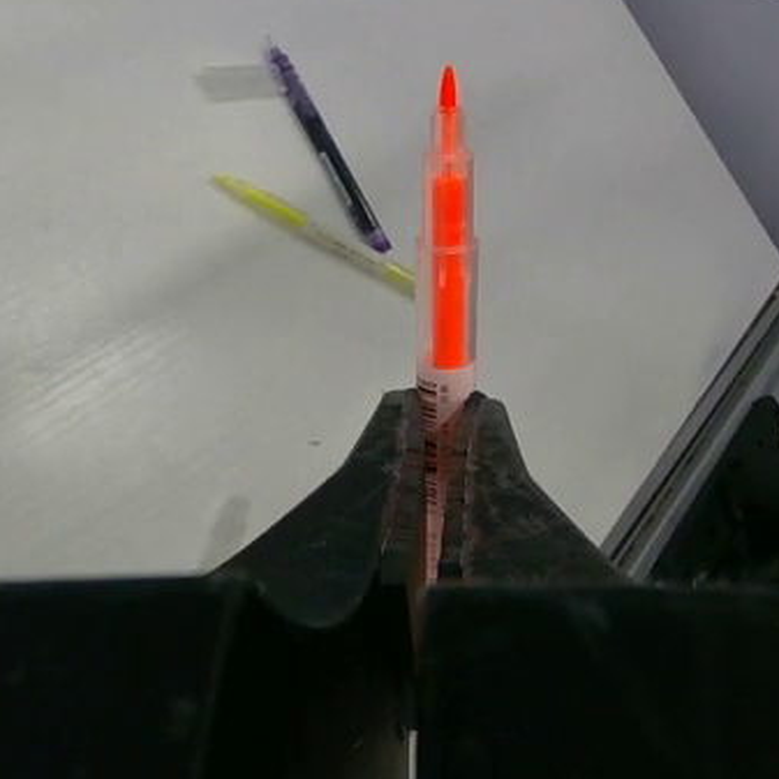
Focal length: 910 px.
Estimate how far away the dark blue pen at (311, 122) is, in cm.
45.5
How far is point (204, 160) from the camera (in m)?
0.40
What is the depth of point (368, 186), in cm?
46.4
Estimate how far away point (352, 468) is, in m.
0.11
